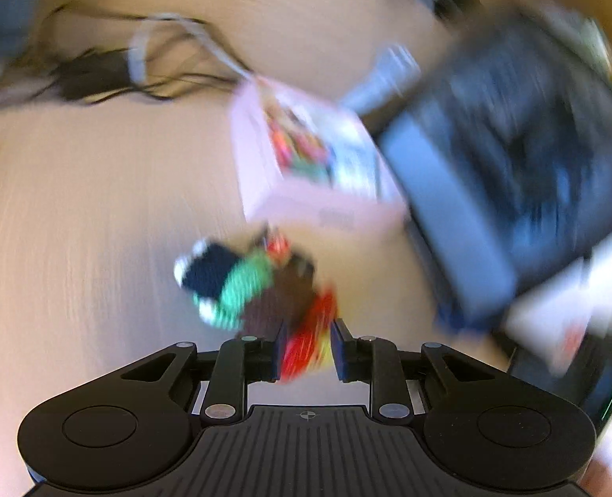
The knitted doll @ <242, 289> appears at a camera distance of 8.1 inches.
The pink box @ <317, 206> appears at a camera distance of 12.2 inches.
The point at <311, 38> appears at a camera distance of 14.4 inches.
